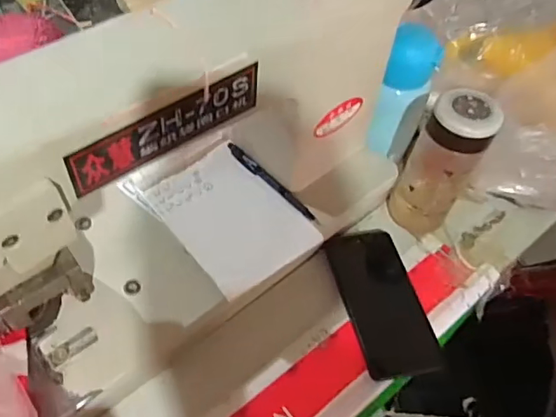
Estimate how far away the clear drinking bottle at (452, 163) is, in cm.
56.2
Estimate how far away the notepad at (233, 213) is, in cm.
56.4
